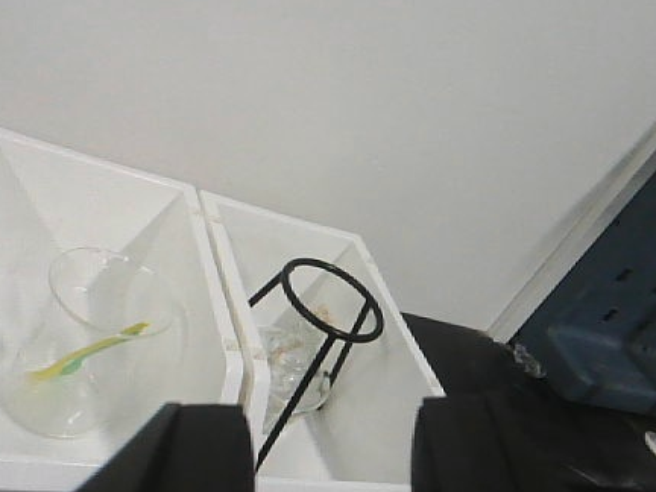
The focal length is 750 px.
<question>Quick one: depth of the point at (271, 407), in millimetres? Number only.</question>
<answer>516</answer>
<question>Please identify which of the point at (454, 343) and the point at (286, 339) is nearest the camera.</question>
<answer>point at (286, 339)</answer>
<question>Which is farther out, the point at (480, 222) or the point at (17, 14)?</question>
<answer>point at (480, 222)</answer>
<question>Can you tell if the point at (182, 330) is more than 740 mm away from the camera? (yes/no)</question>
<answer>No</answer>
